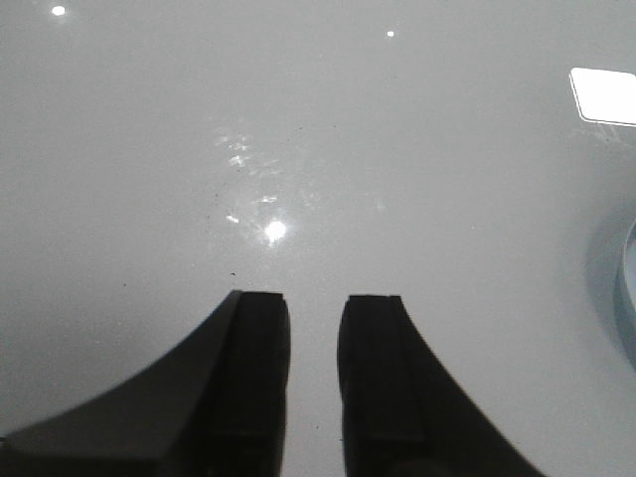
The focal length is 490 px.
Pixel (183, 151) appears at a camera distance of 40.5 centimeters.
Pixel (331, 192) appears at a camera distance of 39.2 centimeters.
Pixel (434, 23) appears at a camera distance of 52.0 centimeters.
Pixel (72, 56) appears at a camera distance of 45.7 centimeters.
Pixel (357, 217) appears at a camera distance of 38.0 centimeters.
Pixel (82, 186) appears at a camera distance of 38.0 centimeters.
